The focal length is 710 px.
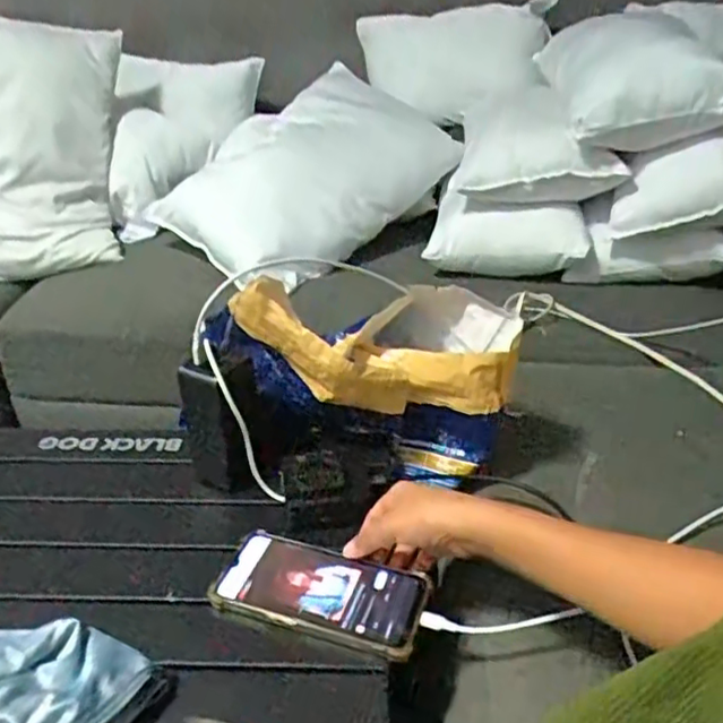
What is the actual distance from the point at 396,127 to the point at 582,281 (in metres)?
0.421

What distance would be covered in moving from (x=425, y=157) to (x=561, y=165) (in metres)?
0.298

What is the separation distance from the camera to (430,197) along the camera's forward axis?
1282 millimetres

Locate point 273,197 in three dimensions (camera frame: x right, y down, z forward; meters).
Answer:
(-0.149, -0.276, 1.199)

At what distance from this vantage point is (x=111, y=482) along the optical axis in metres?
0.707

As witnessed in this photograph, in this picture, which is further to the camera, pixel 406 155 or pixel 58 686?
pixel 406 155

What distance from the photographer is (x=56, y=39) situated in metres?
1.181

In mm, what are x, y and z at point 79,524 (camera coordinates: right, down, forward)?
(-262, 152, 663)

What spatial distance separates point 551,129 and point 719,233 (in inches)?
12.15

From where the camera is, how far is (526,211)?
1129mm

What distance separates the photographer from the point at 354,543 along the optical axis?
1.930 ft

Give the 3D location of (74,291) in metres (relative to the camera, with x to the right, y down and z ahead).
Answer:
(-0.577, -0.141, 1.431)

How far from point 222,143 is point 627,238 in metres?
0.897

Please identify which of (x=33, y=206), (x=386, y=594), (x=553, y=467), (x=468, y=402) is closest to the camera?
(x=386, y=594)

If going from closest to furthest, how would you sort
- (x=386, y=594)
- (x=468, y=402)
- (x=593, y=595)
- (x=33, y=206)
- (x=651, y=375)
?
(x=593, y=595) < (x=386, y=594) < (x=468, y=402) < (x=651, y=375) < (x=33, y=206)

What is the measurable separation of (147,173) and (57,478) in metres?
0.799

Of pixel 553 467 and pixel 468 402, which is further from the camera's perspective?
pixel 553 467

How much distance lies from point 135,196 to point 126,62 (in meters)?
0.297

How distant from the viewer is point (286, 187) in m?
1.210

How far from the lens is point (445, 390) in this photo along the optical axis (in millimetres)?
692

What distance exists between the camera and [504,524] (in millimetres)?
500

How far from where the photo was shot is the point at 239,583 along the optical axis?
0.578 meters

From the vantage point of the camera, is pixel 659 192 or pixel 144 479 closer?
pixel 144 479
